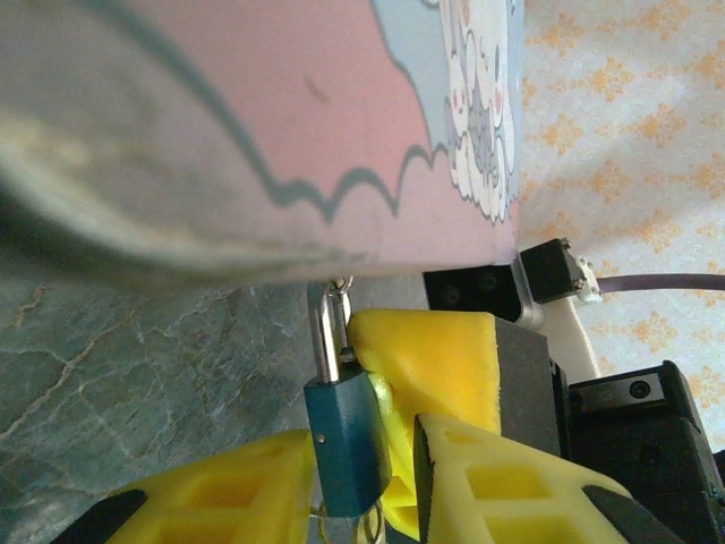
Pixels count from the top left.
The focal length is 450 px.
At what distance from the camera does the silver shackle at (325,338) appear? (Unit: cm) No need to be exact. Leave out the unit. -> 9
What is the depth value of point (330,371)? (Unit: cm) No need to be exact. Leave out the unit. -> 9
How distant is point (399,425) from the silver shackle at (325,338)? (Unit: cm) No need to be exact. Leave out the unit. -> 3
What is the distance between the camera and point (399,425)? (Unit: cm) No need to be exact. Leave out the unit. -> 10
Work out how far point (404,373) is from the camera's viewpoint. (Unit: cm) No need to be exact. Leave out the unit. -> 9
